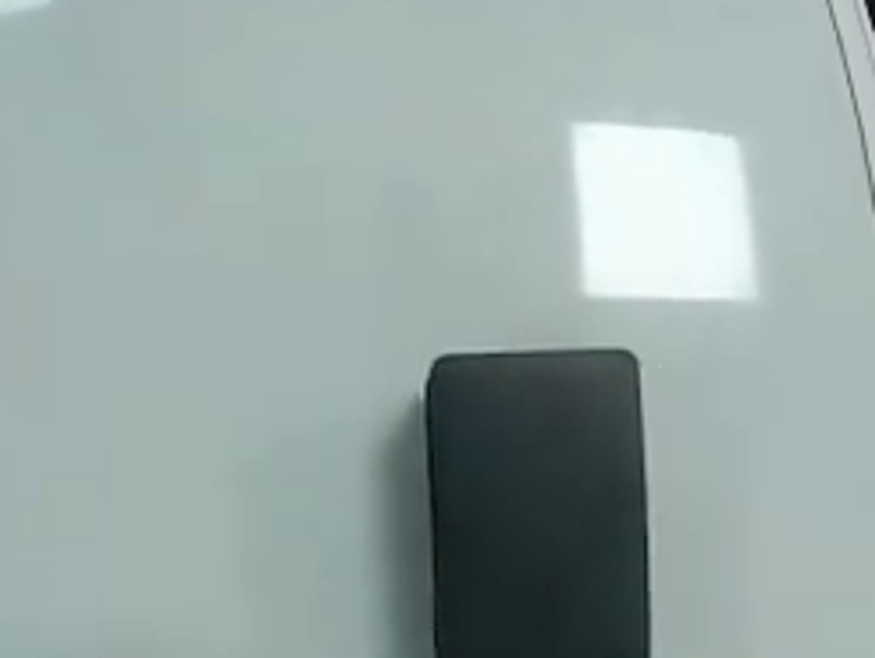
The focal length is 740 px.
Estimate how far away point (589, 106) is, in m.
0.204
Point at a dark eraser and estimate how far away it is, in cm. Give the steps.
Location: (540, 586)
Opposite edges: (431, 594), (648, 585)
Apparent size = √((648 − 431)² + (594 − 585)²) = 217 px
Physical size ≈ 4.7 cm
Distance from the camera = focal length × physical size ÷ apparent size = 740 × 4.7 ÷ 217 = 16.0 cm
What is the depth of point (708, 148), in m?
0.202
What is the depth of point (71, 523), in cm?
19.5
